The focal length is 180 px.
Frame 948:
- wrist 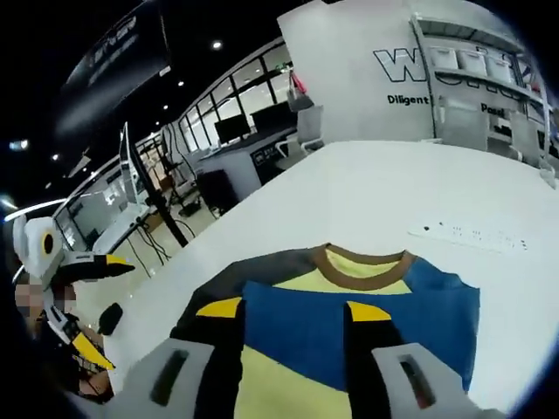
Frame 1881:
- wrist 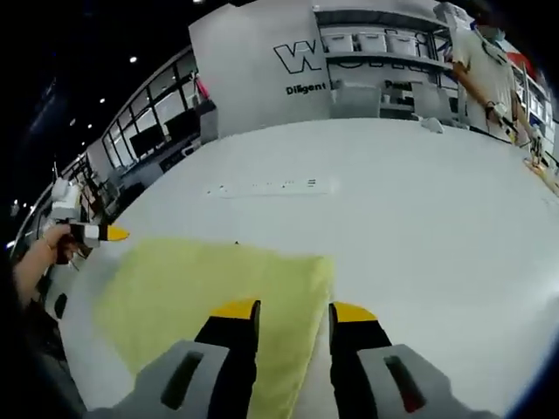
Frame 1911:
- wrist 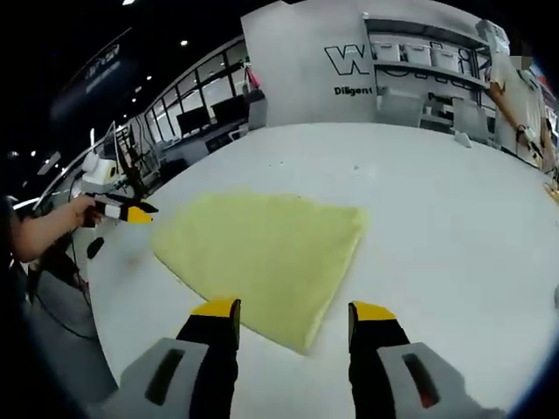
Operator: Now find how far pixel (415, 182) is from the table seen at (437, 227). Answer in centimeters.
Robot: Roughly 13.8 cm
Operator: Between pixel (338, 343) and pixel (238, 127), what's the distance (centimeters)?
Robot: Roughly 257.6 cm
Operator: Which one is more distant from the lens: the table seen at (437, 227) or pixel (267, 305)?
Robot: The table seen at (437, 227)
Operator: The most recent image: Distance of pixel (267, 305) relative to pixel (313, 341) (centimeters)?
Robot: Roughly 6.3 cm
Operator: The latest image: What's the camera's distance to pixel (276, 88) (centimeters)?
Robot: Roughly 213.0 cm
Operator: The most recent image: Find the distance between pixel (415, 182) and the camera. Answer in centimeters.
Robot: Roughly 30.7 cm
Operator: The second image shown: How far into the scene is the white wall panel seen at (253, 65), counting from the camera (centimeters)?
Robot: Roughly 175.4 cm
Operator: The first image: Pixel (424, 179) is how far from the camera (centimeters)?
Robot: Roughly 36.0 cm
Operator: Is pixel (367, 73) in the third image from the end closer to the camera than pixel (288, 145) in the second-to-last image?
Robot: No
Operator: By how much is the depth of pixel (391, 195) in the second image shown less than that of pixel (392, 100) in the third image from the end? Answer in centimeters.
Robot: 139.8 cm
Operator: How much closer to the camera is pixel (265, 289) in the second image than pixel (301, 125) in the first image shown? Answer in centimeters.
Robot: 173.0 cm
